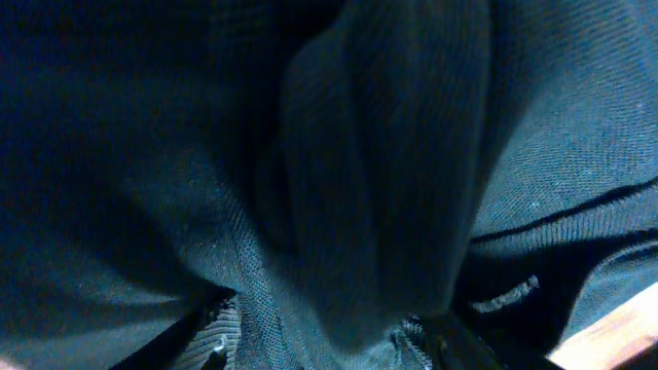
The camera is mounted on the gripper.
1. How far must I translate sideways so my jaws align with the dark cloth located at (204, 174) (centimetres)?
Left 2.8 cm.
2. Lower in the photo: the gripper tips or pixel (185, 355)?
Pixel (185, 355).
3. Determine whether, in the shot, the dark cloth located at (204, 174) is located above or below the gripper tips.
Above.
